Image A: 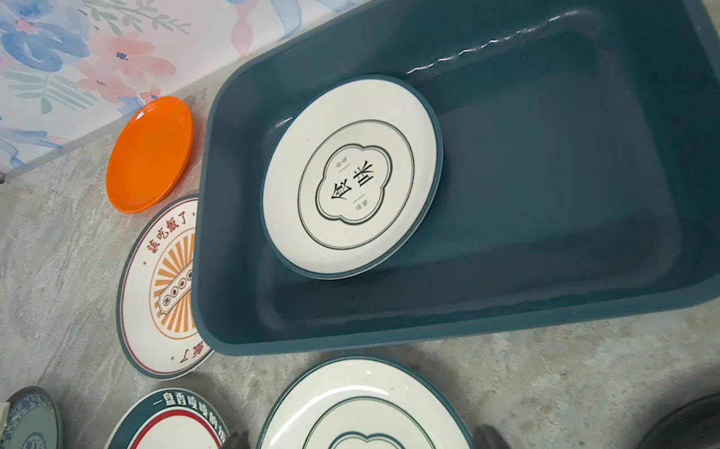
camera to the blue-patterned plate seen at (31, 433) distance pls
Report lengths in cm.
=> 42.9 centimetres
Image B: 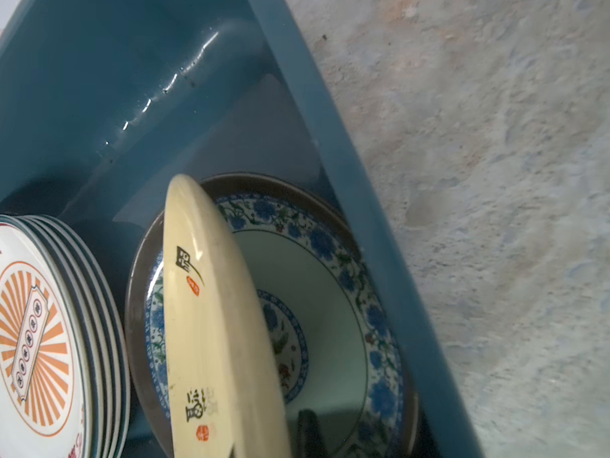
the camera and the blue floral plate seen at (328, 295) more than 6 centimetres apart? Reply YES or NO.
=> YES
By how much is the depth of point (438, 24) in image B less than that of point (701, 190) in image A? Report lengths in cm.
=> 8.2 centimetres
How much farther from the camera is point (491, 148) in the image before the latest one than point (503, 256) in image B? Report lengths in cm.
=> 17.2 centimetres
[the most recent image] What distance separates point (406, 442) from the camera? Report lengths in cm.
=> 12.4 centimetres
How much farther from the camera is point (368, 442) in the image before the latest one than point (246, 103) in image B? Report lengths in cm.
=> 10.5 centimetres
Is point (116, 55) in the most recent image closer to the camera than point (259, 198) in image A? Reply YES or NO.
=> YES
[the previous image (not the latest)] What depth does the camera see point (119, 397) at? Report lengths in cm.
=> 40.4 centimetres
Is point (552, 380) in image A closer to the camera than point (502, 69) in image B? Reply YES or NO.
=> NO
